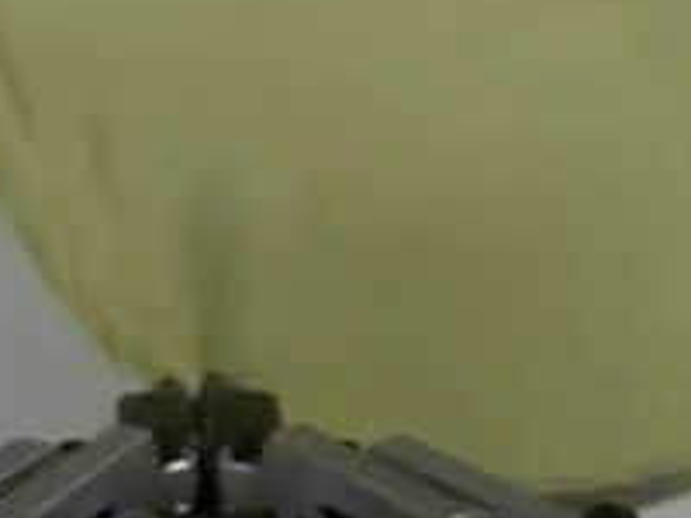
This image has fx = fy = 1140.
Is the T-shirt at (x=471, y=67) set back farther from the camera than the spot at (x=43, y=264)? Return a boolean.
true
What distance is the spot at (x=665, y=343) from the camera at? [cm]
34.5 cm
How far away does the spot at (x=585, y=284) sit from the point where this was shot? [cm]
35.6 cm
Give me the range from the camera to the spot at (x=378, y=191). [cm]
36.2 cm
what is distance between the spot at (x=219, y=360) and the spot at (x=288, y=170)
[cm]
8.3 cm
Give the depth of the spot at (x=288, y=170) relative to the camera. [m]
0.361 m
